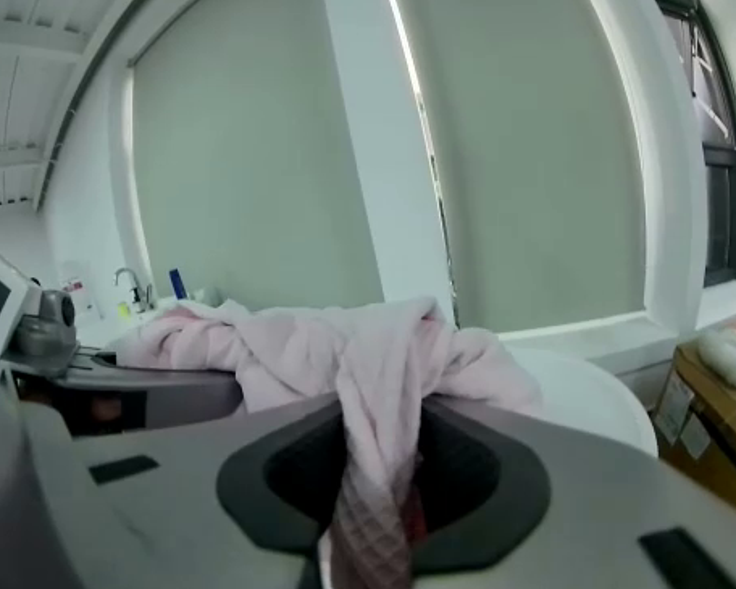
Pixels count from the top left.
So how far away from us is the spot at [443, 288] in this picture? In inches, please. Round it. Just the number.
28
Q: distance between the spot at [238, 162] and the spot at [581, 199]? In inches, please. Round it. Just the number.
53
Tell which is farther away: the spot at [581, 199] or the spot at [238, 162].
spot at [238, 162]
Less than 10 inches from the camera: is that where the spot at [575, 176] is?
no
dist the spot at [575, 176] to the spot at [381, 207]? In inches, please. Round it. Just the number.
26
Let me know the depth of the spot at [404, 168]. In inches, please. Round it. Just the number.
25
